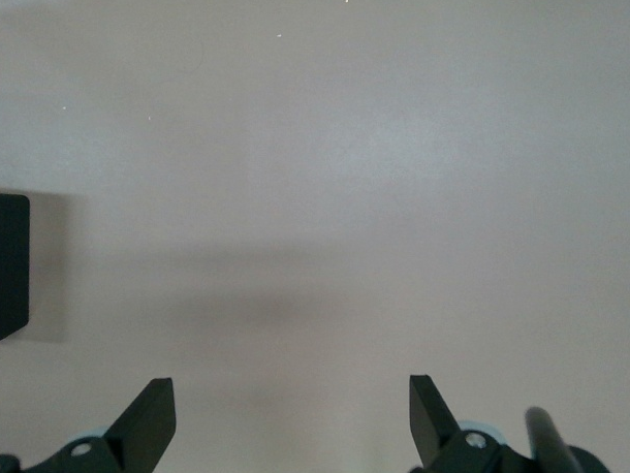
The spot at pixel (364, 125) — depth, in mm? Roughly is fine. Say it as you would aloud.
six hundred nineteen millimetres

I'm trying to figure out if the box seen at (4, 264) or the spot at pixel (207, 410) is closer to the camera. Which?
the box seen at (4, 264)

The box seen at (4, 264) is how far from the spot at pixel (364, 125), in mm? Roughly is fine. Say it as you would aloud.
five hundred eighty-two millimetres

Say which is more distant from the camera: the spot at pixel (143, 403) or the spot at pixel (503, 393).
the spot at pixel (503, 393)

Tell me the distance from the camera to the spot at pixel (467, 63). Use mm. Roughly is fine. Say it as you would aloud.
six hundred millimetres

